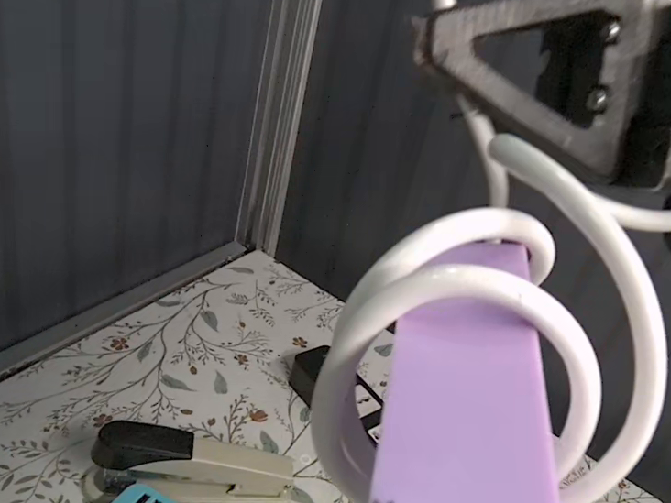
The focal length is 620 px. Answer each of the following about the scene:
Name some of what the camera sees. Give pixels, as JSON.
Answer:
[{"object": "white cord", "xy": [648, 335]}]

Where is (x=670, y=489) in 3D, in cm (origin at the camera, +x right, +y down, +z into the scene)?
(39.3, 26.0, 63.7)

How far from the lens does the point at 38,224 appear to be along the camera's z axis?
23.37 inches

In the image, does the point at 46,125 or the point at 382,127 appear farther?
the point at 382,127

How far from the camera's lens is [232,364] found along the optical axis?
638mm

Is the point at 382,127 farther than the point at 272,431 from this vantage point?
Yes

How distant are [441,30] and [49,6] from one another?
399 mm

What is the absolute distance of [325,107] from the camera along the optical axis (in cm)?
75.6

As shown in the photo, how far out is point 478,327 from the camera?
0.413ft

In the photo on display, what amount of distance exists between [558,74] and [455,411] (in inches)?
6.61

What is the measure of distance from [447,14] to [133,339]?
509mm

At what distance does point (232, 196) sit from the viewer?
80.7 centimetres

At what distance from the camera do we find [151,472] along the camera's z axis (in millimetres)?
475

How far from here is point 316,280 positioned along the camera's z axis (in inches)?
33.12

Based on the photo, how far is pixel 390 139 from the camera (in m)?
0.718

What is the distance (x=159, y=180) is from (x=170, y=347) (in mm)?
163

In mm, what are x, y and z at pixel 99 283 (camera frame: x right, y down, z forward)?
(-229, 37, 683)

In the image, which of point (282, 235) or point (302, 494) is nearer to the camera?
point (302, 494)
